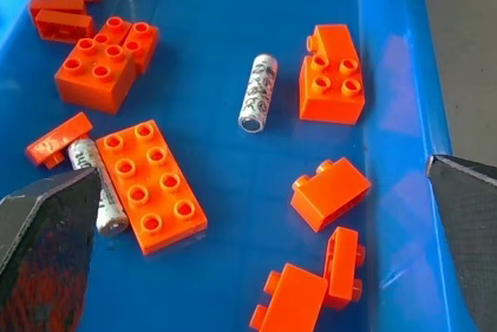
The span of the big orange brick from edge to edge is 2.9 centimetres.
